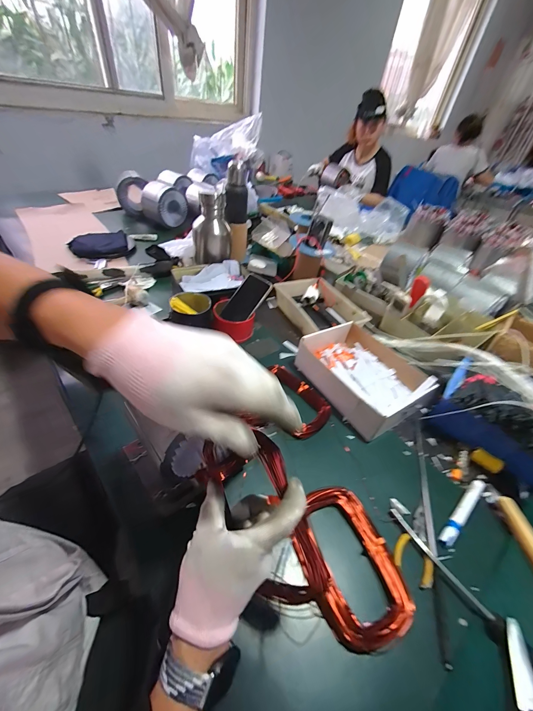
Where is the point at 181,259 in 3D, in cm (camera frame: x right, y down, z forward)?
(-30.0, -33.8, 97.1)

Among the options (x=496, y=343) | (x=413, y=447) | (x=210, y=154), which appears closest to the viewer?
(x=413, y=447)

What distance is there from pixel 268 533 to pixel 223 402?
5.14 inches

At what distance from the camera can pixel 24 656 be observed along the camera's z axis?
24.3 centimetres

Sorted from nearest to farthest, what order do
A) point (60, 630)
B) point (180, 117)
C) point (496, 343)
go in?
point (60, 630) → point (496, 343) → point (180, 117)

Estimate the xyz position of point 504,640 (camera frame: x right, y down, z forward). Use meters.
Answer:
(0.284, 0.340, 0.329)

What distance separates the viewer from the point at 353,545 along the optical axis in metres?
0.40

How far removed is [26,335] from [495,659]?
0.60 m

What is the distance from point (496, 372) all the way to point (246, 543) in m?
0.61

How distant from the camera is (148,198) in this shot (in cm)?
113.6

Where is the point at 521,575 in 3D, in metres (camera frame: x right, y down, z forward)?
(0.371, 0.319, 0.400)

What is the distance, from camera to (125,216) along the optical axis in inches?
51.32

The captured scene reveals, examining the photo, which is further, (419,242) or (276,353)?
(419,242)

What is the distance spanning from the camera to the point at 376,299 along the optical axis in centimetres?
85.6

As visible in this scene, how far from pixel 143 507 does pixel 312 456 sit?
0.918ft

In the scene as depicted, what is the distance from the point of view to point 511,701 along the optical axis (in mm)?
292

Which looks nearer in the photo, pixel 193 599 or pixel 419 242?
pixel 193 599

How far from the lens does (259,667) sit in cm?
30.8

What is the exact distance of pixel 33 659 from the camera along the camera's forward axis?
25.4cm

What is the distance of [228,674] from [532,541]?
0.46 metres

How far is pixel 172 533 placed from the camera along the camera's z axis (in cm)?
37.7

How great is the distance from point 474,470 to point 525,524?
9.9cm
